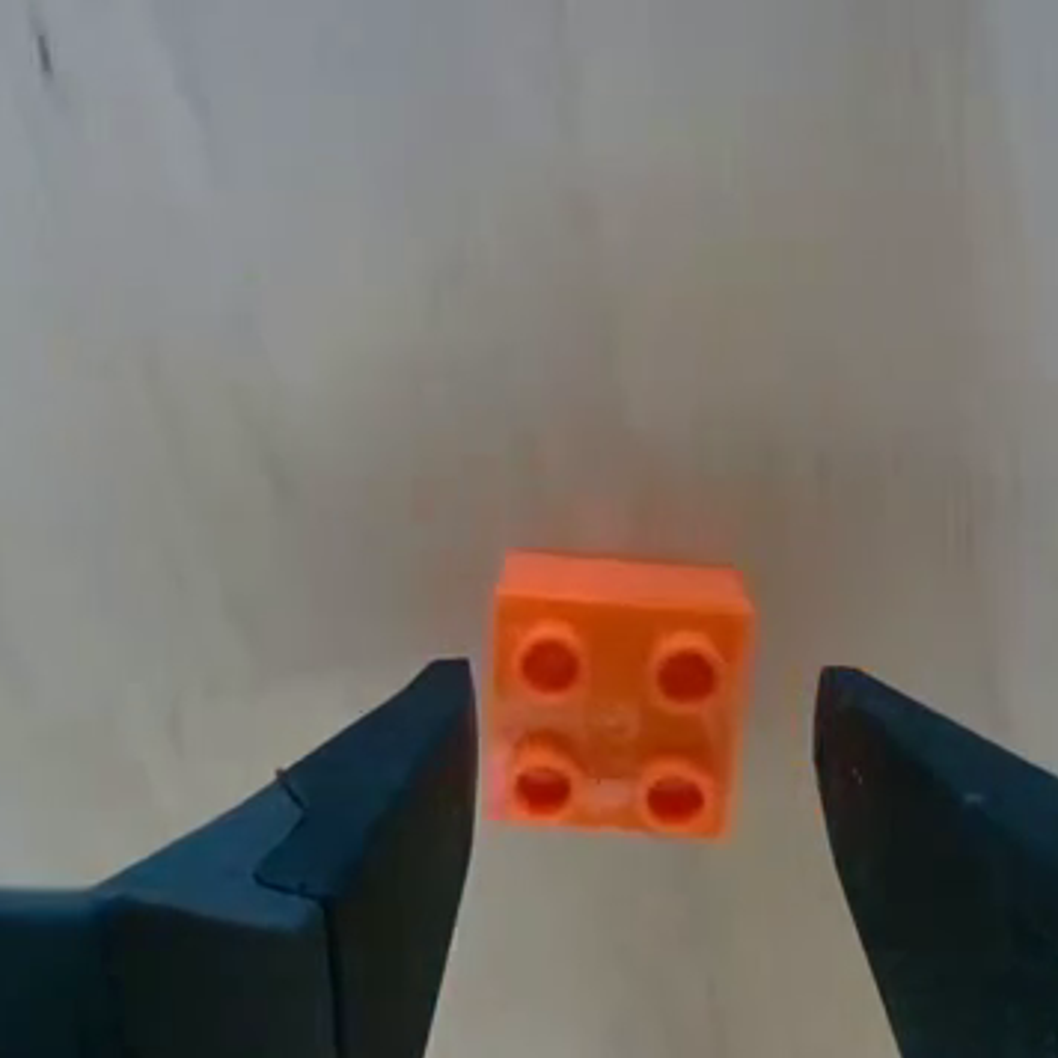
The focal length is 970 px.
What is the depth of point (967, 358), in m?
0.127
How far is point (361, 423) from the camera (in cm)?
13.1
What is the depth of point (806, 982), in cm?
14.9
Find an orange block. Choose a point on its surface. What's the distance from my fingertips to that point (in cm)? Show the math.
Where the fingertips would meet: pixel (649, 714), depth ≈ 11.0 cm
Orange block: pixel (619, 690), depth ≈ 11.4 cm
Ahead = object depth - fingertip depth = 11.4 - 11.0 = 0.4 cm
Right of the fingertips ≈ -0.3 cm
Down from the fingertips ≈ -0.2 cm
Total distance = sqrt(ahead^2 + right^2 + down^2) = sqrt(0.4^2 + (-0.3)^2 + (-0.2)^2) = 0.5 cm
